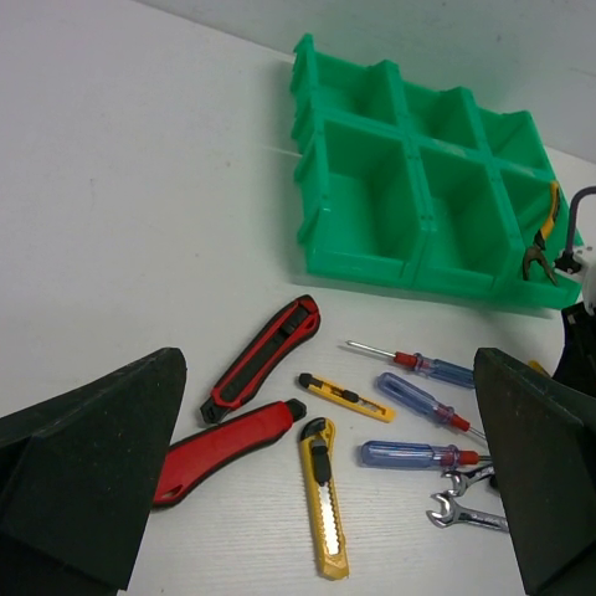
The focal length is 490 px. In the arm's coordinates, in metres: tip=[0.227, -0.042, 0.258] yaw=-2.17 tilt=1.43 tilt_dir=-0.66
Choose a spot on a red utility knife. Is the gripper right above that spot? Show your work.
Red utility knife: pixel (296, 323)
Where the gripper would land: (199, 496)
Offset right in the picture ≈ 0.065 m
Offset up in the picture ≈ 0.155 m
Picture right, in the arm's axes = (cos(yaw), sin(yaw)) = (cos(-2.17), sin(-2.17)) = (-0.564, -0.826)
Picture up, in the arm's axes = (-sin(yaw), cos(yaw)) = (0.826, -0.564)
Move = offset right * picture right + offset up * picture up = 0.065 * (-0.564, -0.826) + 0.155 * (0.826, -0.564) = (0.091, -0.141) m
New position = tip + move = (0.227, -0.042) + (0.091, -0.141) = (0.318, -0.183) m
Distance to move = sqrt(0.091^2 + (-0.141)^2) = 0.168 m
Lined up (within 0.02 m)? 0.168 >= 0.02, so no
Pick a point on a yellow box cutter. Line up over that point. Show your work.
Yellow box cutter: pixel (317, 385)
Where the gripper would land: (199, 496)
Offset right in the picture ≈ 0.091 m
Offset up in the picture ≈ 0.101 m
Picture right, in the arm's axes = (cos(yaw), sin(yaw)) = (cos(-2.17), sin(-2.17)) = (-0.564, -0.826)
Picture up, in the arm's axes = (-sin(yaw), cos(yaw)) = (0.826, -0.564)
Move = offset right * picture right + offset up * picture up = 0.091 * (-0.564, -0.826) + 0.101 * (0.826, -0.564) = (0.032, -0.132) m
New position = tip + move = (0.227, -0.042) + (0.032, -0.132) = (0.259, -0.174) m
Distance to move = sqrt(0.032^2 + (-0.132)^2) = 0.136 m
Lined up already (within 0.02 m)? 0.136 >= 0.02, so no
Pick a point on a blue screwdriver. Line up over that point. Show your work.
Blue screwdriver: pixel (436, 369)
Where the gripper would land: (199, 496)
Offset right in the picture ≈ 0.221 m
Offset up in the picture ≈ 0.136 m
Picture right, in the arm's axes = (cos(yaw), sin(yaw)) = (cos(-2.17), sin(-2.17)) = (-0.564, -0.826)
Picture up, in the arm's axes = (-sin(yaw), cos(yaw)) = (0.826, -0.564)
Move = offset right * picture right + offset up * picture up = 0.221 * (-0.564, -0.826) + 0.136 * (0.826, -0.564) = (-0.012, -0.259) m
New position = tip + move = (0.227, -0.042) + (-0.012, -0.259) = (0.215, -0.301) m
Distance to move = sqrt((-0.012)^2 + (-0.259)^2) = 0.259 m
Lined up already (within 0.02 m)? 0.259 >= 0.02, so no
